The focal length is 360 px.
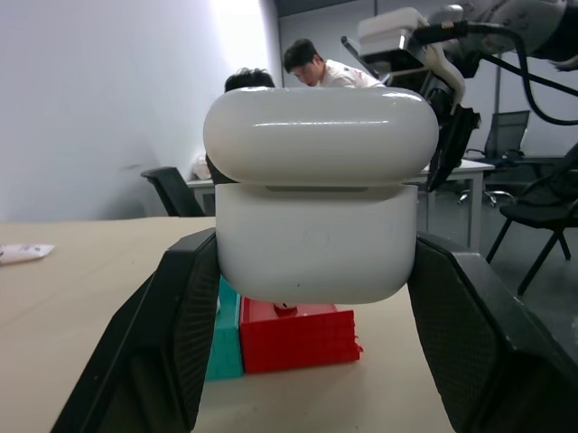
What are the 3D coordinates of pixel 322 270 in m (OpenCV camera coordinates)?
(0.008, 0.012, 0.084)

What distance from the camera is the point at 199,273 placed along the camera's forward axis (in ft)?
0.255

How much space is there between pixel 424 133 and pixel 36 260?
611mm

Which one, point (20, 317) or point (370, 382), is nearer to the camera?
point (370, 382)

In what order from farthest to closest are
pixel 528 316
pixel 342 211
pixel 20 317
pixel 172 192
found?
pixel 172 192 → pixel 20 317 → pixel 342 211 → pixel 528 316

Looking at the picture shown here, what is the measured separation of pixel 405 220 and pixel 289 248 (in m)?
0.028

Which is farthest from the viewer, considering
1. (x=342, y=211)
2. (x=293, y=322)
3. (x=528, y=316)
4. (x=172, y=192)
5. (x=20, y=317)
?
(x=172, y=192)

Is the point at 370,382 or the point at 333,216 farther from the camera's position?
the point at 370,382

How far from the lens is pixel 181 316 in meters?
0.065

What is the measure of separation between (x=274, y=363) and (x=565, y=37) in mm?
336

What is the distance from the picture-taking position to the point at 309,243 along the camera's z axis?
84 mm

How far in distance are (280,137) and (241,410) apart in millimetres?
184

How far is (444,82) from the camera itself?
0.273 metres

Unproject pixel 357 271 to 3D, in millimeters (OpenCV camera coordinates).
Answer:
(16, 13, 83)

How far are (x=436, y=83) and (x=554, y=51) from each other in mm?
113

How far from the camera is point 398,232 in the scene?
83 millimetres

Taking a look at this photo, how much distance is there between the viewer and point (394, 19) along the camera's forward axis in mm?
239

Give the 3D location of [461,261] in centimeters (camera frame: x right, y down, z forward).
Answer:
(3.6, 0.9, 7.3)

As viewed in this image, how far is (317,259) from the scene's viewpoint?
8.3 centimetres

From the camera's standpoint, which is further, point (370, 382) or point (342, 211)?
point (370, 382)

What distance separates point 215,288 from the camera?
0.090 meters

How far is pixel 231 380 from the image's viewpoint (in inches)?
8.97
